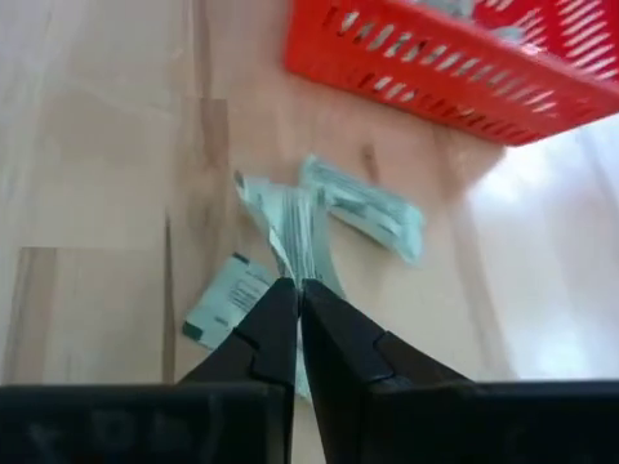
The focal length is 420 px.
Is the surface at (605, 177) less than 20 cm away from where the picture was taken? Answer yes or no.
no
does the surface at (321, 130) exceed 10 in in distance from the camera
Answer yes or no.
no
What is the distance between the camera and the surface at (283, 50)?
Roughly 18.5 cm from the viewpoint.
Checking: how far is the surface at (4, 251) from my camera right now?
Looks like 11.7 cm.
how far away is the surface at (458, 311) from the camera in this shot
17.2 cm from the camera.
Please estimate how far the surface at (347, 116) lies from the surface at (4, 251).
Around 14.0 cm.
